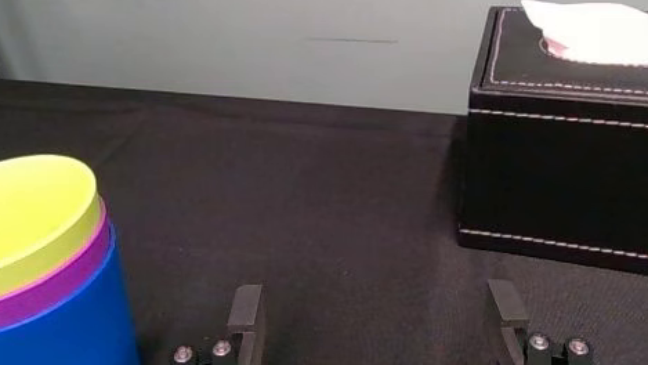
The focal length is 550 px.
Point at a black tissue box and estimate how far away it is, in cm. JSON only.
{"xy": [625, 145], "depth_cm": 24.0}
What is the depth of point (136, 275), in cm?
29.4
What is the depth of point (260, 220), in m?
0.33
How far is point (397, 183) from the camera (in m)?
0.35
